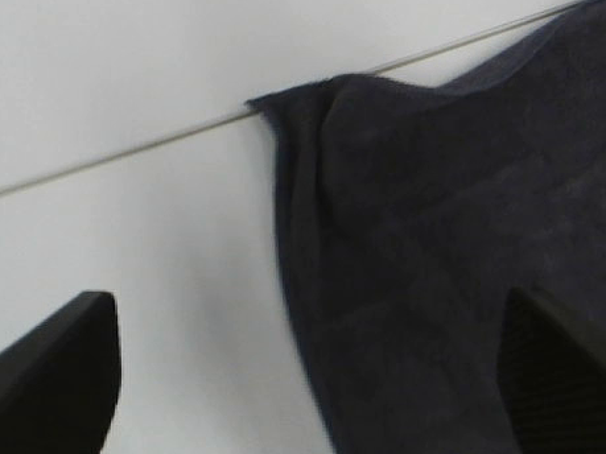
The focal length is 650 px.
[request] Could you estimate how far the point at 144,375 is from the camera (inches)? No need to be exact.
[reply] 11
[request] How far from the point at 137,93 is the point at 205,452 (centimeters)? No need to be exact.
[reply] 16
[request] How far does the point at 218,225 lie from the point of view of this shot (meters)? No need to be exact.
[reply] 0.29
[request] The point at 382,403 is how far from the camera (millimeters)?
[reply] 280
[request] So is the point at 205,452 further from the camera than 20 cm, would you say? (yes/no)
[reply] Yes
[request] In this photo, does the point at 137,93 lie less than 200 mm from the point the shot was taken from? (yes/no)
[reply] No
